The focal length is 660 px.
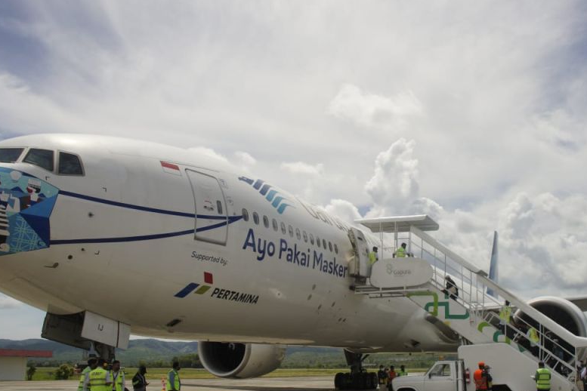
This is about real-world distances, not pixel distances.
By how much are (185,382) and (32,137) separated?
89.2 ft

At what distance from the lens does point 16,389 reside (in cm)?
2804

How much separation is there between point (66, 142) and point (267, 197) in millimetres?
4520

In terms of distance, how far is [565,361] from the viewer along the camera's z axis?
17.4 meters

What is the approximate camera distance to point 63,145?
1040cm

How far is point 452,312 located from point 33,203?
11.3 meters

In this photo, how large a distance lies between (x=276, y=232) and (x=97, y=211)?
172 inches

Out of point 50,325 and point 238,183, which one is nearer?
point 50,325

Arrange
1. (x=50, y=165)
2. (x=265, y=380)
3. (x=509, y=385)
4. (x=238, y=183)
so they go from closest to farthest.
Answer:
1. (x=50, y=165)
2. (x=238, y=183)
3. (x=509, y=385)
4. (x=265, y=380)

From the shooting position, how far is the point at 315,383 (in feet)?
123

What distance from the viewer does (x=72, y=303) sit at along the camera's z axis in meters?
10.4

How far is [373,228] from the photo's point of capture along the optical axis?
18994mm

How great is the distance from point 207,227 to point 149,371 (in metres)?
65.3

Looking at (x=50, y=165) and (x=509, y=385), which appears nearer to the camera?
(x=50, y=165)

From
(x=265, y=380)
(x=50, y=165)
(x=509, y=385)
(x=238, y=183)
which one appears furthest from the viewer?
(x=265, y=380)

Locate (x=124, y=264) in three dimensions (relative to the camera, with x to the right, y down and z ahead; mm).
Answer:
(-2591, 1069, 10311)

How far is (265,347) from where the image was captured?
61.2 ft

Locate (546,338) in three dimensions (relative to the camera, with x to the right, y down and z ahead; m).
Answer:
(6.62, 3.75, 16.78)

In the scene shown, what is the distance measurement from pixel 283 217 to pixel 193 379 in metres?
31.0

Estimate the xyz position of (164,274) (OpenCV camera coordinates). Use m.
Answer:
(-2.10, 1.29, 10.88)

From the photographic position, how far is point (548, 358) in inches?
699

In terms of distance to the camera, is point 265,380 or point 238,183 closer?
point 238,183

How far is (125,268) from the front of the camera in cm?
1035
